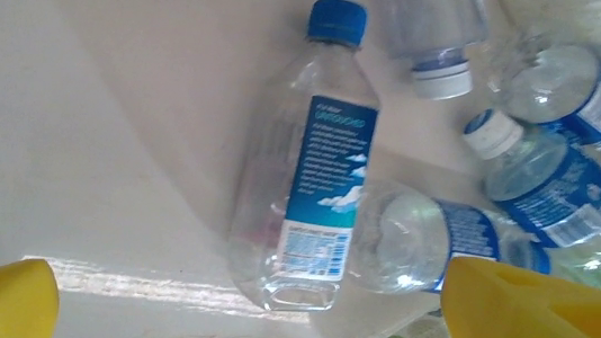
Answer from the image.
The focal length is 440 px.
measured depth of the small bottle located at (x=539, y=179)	0.267 m
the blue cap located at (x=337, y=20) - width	0.029 m
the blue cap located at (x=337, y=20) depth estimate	0.228 m
